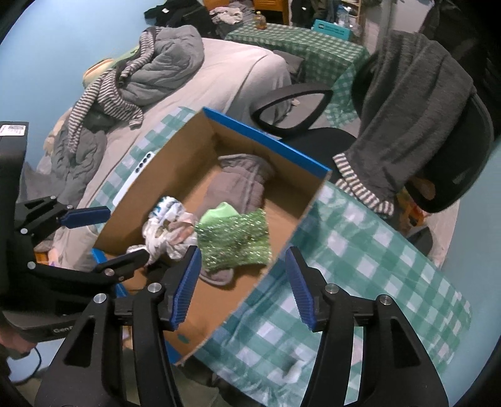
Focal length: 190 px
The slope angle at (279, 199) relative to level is 2 deg.
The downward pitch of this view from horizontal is 69 deg.
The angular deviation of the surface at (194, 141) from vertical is 3 deg.
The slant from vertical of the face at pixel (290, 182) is 3 deg.
